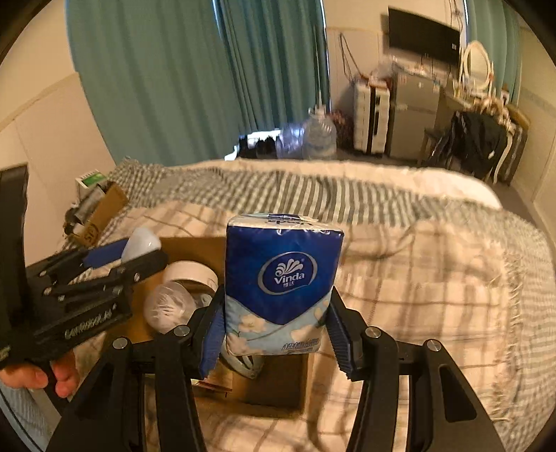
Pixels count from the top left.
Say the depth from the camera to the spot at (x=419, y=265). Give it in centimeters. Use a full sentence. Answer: The depth of the spot at (x=419, y=265) is 26.0 centimeters.
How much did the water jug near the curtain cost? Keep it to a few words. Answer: Can't tell from the photo.
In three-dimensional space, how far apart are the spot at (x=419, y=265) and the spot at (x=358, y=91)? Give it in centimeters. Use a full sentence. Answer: As the crow flies, the spot at (x=419, y=265) to the spot at (x=358, y=91) is 159.6 centimeters.
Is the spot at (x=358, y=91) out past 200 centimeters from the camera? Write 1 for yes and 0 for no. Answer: 0
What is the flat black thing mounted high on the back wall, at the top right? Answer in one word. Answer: television
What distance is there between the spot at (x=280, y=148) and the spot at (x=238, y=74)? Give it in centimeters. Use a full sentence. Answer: The straight-line distance between the spot at (x=280, y=148) and the spot at (x=238, y=74) is 91.7 centimeters.
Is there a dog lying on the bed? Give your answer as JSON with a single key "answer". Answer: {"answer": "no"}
